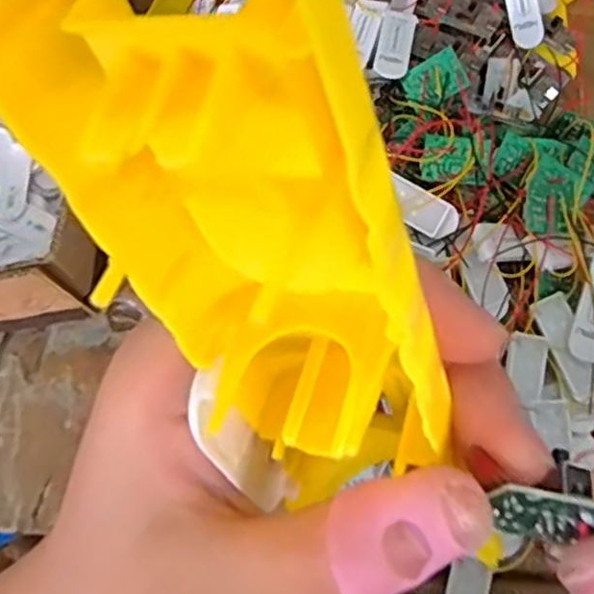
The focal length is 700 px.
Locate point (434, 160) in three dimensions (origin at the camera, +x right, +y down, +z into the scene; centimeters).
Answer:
(7.4, -7.3, 36.3)

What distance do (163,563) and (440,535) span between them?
0.171 ft

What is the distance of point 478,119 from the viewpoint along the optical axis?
368mm

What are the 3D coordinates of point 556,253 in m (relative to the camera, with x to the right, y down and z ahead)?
(0.136, -0.023, 0.355)

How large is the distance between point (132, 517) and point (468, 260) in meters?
0.249

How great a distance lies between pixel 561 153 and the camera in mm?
383

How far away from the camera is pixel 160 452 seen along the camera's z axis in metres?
0.141

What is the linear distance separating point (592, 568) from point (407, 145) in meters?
0.274

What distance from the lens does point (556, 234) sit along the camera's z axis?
0.355 meters

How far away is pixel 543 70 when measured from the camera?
16.56 inches

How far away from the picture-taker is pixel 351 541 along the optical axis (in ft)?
0.409

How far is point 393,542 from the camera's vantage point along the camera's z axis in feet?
0.406

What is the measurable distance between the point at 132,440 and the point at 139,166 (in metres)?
0.065

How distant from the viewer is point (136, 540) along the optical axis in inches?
5.66

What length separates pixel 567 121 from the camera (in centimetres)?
38.9

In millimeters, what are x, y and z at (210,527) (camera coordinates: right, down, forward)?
(-15, 41, 137)

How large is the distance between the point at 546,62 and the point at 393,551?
0.380 metres

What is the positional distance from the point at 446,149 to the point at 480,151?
0.059 feet
